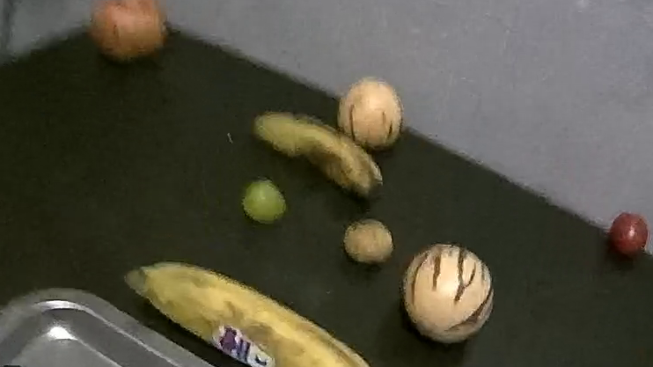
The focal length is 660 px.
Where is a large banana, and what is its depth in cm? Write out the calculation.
Position in the image: (255, 336)
Opposite edges: (239, 361), (275, 301)
Size in the image = √((275 − 239)² + (361 − 301)²) = 70 px
Real size ≈ 3.6 cm
Depth = focal length × real size / size in the image = 660 × 3.6 / 70 = 33.9 cm
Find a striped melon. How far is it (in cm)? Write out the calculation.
Position in the image: (449, 292)
Opposite edges: (447, 244), (447, 344)
Size in the image = 344 − 244 = 100 px
Real size ≈ 5.5 cm
Depth = focal length × real size / size in the image = 660 × 5.5 / 100 = 36.3 cm
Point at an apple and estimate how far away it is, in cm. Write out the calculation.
Position in the image: (129, 24)
Opposite edges: (89, 36), (164, 16)
Size in the image = √((164 − 89)² + (36 − 16)²) = 78 px
Real size ≈ 6.6 cm
Depth = focal length × real size / size in the image = 660 × 6.6 / 78 = 55.8 cm
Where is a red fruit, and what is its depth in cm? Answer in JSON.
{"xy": [629, 232], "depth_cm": 42.6}
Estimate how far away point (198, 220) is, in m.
0.419
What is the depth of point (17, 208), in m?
0.409
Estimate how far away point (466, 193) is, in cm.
47.6
